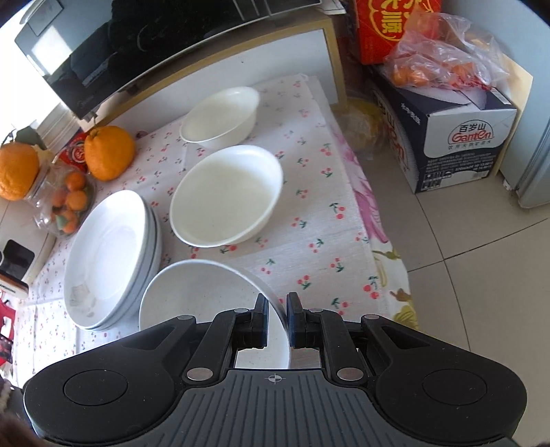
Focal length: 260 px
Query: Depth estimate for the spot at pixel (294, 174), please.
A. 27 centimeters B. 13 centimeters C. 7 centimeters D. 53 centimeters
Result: A
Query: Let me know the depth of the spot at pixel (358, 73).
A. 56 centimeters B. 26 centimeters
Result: A
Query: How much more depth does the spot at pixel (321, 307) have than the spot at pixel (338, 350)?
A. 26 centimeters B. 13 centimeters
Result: B
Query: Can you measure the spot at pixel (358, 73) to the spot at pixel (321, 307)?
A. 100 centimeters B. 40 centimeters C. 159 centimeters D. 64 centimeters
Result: D
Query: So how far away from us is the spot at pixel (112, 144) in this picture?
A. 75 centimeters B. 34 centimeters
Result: B
